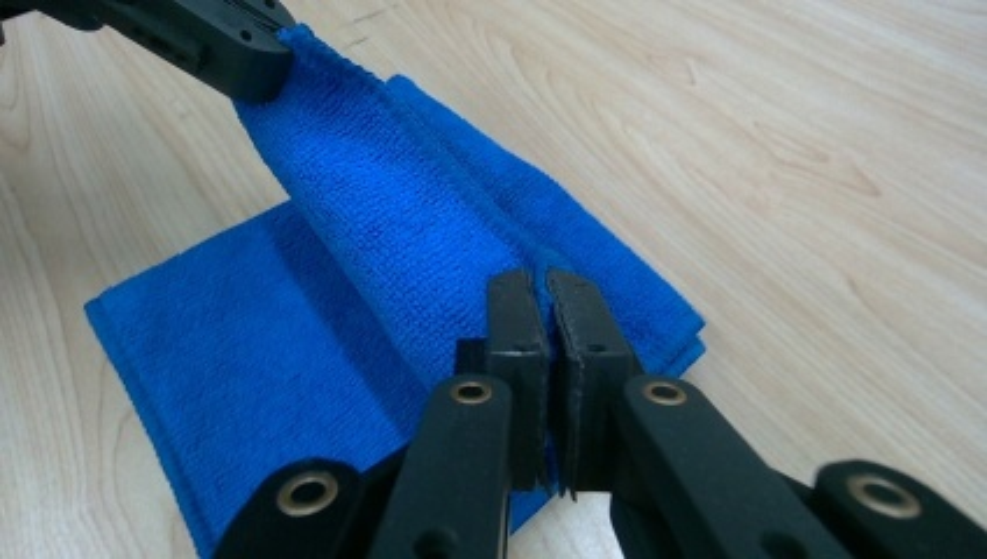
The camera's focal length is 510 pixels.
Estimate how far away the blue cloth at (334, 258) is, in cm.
19.2
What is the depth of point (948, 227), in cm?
20.3
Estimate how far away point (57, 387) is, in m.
0.18
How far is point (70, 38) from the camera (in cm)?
30.2
